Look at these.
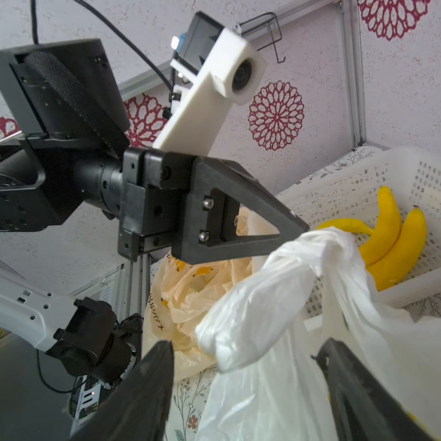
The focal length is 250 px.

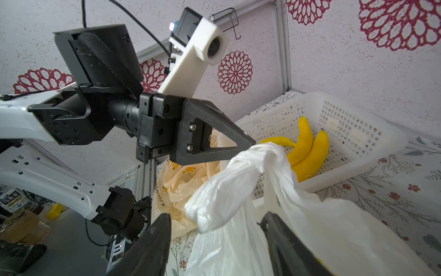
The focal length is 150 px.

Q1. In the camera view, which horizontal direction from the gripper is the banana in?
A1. Right

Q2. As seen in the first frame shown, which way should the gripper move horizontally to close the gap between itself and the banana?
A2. Right

